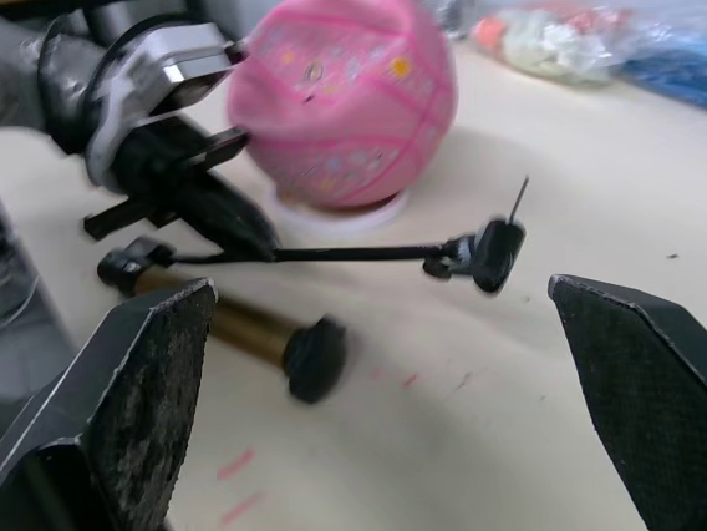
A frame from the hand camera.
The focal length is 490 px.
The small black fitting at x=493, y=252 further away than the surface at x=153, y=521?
yes
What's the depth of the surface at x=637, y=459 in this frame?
7.6 centimetres
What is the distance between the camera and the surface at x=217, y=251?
35.5 centimetres
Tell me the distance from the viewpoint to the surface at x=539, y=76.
60.2 centimetres
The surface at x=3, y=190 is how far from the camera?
45.2 centimetres
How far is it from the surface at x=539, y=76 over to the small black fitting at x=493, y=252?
48.7 centimetres
